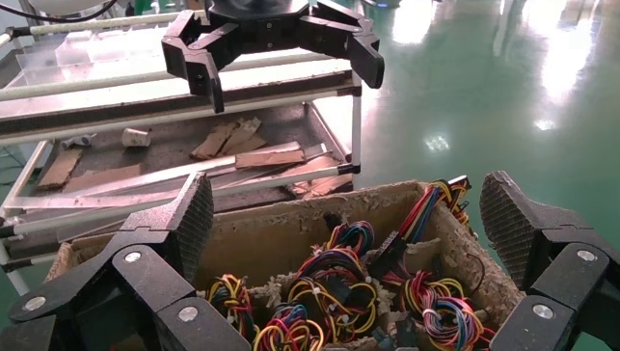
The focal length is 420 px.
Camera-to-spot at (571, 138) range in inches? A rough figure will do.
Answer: 89
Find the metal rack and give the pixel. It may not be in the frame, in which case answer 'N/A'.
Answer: (194, 132)
